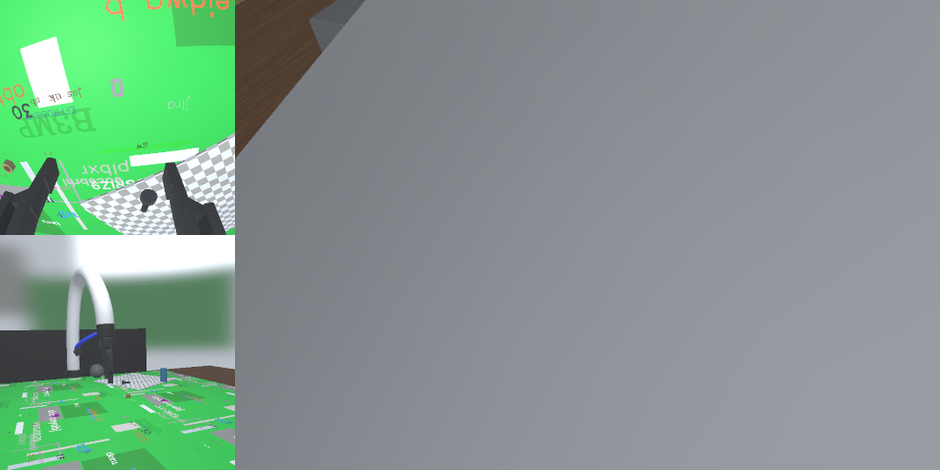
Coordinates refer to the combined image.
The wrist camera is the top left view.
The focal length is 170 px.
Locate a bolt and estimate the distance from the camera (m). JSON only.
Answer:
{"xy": [148, 199], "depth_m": 0.172}

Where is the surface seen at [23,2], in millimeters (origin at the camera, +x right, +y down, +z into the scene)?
(-75, -91, 103)

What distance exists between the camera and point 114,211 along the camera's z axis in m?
0.214

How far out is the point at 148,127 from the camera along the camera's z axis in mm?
149

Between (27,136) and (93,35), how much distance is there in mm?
120

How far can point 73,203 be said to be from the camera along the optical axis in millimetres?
215

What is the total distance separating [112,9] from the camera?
0.106 metres

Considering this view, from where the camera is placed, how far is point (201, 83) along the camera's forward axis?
12.6 cm

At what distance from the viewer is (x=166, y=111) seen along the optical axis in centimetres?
14.1

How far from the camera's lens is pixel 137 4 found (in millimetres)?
103

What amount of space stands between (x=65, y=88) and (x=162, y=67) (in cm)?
7.8

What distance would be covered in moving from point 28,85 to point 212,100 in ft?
0.522

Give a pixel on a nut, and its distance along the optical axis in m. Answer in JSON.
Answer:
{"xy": [10, 165], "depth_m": 0.181}

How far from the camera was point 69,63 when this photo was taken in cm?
12.7

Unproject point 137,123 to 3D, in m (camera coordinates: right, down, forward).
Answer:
(0.017, 0.005, 0.148)
